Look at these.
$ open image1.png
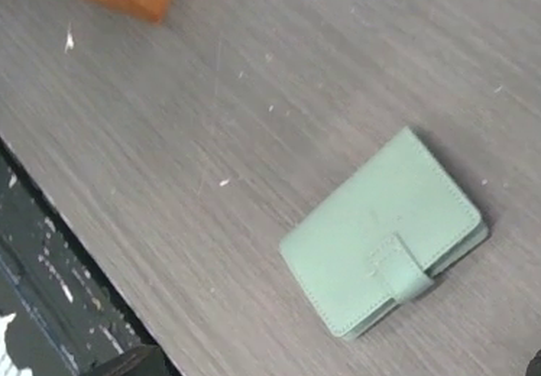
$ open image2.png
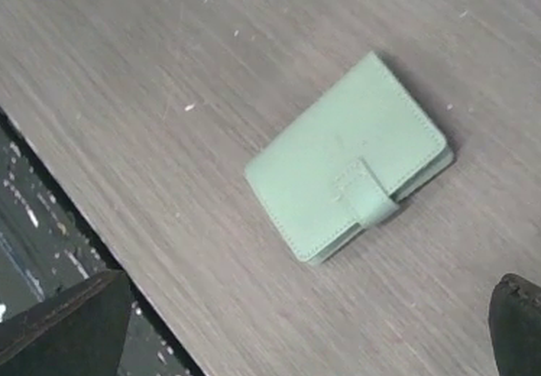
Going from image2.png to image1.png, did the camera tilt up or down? up
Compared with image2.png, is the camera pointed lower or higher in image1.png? higher
